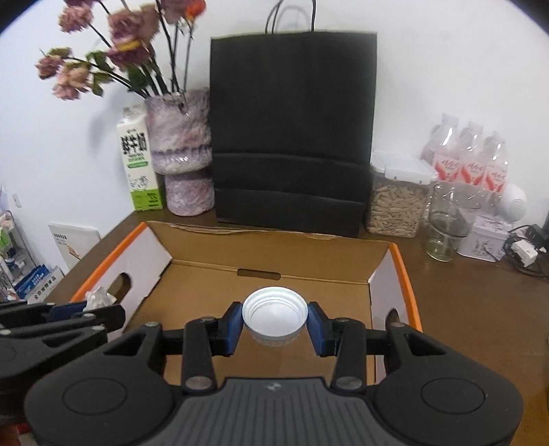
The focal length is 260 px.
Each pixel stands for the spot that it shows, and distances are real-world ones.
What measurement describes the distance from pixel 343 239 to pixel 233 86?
0.925 ft

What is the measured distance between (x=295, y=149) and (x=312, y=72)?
12.5 cm

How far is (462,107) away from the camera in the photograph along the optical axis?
335 mm

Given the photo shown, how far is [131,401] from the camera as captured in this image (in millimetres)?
43

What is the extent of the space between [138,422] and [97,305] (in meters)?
0.157

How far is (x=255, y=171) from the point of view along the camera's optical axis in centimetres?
40.7

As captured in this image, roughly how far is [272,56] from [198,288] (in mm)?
348

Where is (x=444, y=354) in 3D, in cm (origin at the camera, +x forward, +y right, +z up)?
(6.5, 5.5, -3.5)

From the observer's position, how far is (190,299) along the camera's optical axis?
12.27 inches

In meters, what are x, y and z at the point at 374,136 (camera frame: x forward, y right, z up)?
(0.428, 0.188, 0.213)

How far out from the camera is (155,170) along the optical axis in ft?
1.420

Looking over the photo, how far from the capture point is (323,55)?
0.908ft

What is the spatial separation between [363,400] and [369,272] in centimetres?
28.5

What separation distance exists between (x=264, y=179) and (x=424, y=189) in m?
0.266

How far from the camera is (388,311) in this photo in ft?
0.805

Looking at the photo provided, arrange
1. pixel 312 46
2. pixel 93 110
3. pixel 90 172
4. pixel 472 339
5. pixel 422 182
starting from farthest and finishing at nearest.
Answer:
pixel 90 172, pixel 93 110, pixel 422 182, pixel 312 46, pixel 472 339

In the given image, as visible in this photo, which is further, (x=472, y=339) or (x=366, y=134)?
(x=366, y=134)

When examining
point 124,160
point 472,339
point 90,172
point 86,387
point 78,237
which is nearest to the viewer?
point 86,387

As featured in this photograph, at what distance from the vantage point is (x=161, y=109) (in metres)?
0.354

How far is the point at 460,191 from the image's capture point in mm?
363

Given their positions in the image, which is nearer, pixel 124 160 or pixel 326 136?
pixel 326 136

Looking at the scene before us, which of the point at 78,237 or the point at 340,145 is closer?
the point at 340,145

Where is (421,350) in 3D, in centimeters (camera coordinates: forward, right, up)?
(7.4, 5.1, -3.6)
